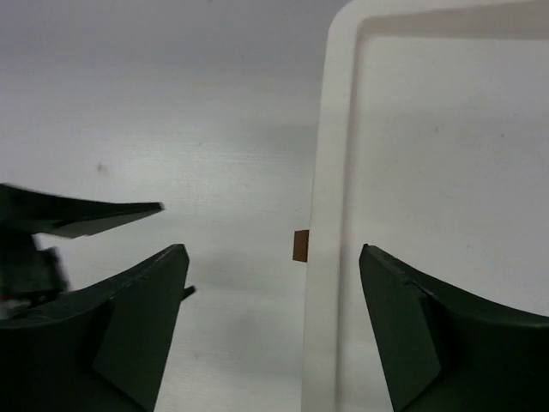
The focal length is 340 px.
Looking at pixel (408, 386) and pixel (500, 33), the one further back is pixel (500, 33).
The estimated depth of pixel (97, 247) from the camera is 44.0 cm.
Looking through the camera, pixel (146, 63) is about 46.8 cm away.
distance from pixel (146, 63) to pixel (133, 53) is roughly 2.6 cm
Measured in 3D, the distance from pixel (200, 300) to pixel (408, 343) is 35.2 cm.
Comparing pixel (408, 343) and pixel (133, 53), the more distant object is pixel (133, 53).
